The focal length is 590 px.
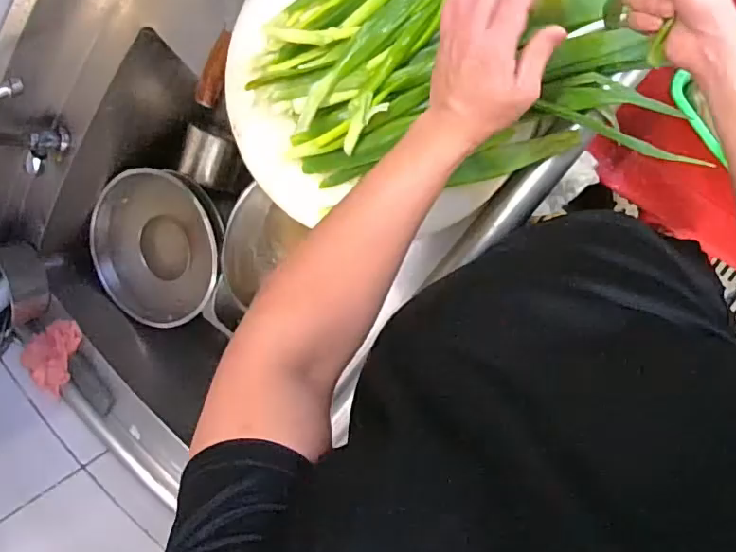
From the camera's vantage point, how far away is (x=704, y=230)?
2.678 ft

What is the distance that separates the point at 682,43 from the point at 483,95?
167mm

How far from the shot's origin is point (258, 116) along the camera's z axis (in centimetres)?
62.5

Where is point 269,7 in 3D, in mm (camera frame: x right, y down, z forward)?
(-123, -289, 603)

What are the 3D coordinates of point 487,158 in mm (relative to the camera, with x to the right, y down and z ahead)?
(119, -117, 569)

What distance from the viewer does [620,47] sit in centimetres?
50.8

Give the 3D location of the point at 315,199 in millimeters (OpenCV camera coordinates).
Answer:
(-58, -81, 633)

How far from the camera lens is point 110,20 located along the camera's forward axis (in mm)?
801

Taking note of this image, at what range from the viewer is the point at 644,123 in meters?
0.87

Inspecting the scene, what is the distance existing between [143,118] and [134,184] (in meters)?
0.13

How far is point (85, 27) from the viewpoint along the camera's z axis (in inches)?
30.74

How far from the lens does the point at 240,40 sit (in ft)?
2.03

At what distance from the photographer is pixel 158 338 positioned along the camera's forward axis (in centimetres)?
109.0

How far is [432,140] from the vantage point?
17.52 inches
